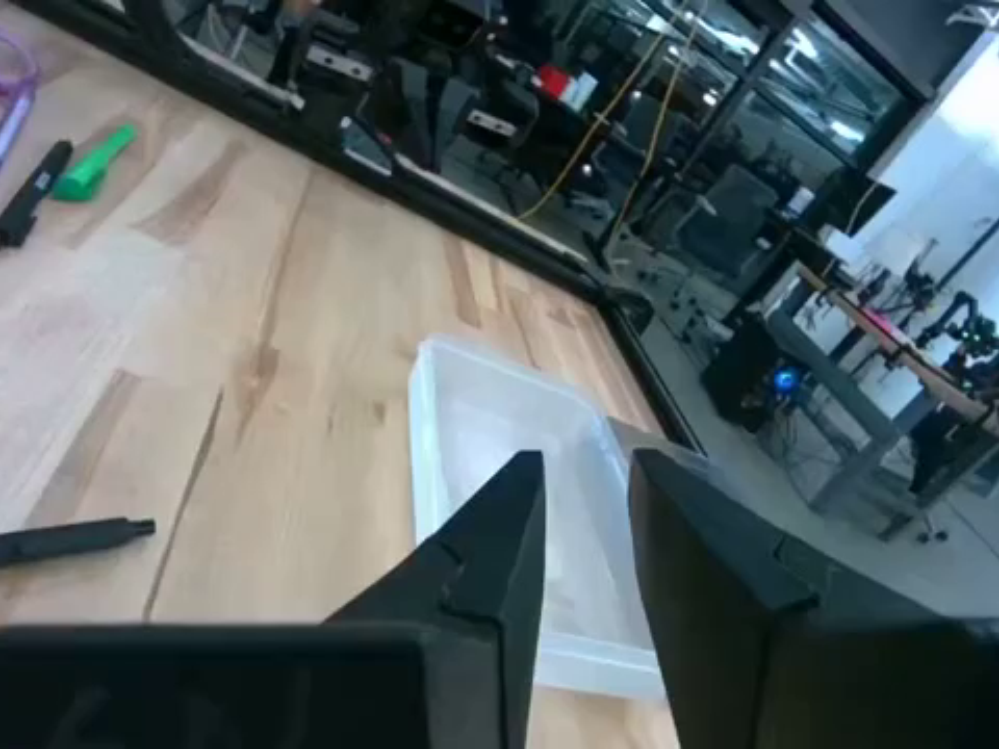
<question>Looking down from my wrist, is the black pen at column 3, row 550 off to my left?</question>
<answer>Yep.</answer>
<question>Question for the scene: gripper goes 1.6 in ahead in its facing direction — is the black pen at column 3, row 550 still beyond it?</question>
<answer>Yep.</answer>
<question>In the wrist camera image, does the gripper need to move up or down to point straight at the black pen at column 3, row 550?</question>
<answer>Down.</answer>
